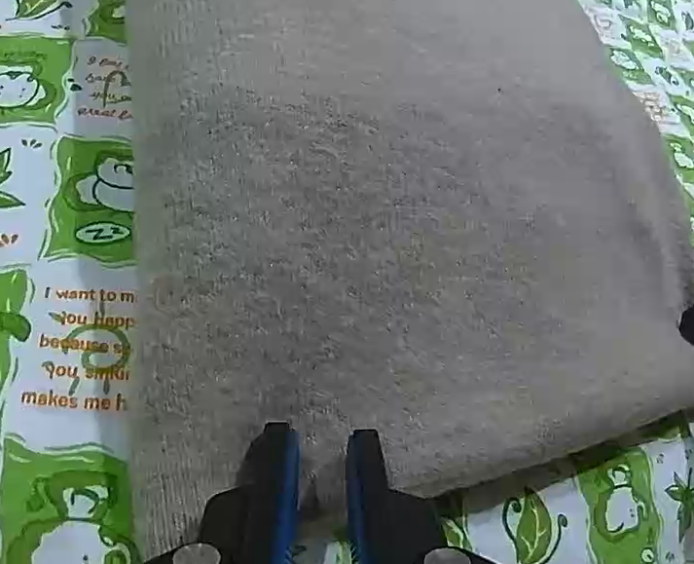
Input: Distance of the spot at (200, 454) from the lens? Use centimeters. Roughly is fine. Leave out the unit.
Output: 11
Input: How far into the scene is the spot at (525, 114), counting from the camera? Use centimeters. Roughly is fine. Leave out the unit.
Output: 17
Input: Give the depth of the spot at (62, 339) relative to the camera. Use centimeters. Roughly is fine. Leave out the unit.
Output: 13
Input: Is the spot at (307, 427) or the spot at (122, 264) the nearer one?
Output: spot at (307, 427)
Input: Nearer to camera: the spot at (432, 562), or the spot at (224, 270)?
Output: spot at (432, 562)
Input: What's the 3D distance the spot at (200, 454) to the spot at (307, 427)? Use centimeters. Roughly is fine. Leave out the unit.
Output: 2
